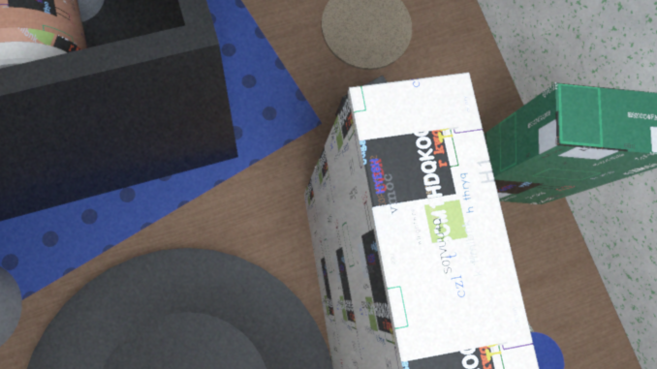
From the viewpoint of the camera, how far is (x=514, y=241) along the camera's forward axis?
0.48 metres

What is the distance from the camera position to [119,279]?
0.42 m

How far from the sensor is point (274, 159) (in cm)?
47.4

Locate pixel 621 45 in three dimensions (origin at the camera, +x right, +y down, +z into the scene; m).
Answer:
(0.307, -0.147, 0.578)

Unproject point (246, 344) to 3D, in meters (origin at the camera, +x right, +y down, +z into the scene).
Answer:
(-0.066, 0.129, 0.437)

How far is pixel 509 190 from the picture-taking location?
0.44 m

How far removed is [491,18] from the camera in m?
0.79

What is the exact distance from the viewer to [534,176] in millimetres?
393

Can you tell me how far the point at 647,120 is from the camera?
32.4 centimetres

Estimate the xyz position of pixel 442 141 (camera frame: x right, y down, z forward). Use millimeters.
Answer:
(47, -18, 226)

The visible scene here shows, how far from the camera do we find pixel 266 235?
1.508ft

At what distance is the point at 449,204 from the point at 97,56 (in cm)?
17.2

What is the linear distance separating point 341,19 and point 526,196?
228 millimetres

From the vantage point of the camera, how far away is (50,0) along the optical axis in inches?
12.41
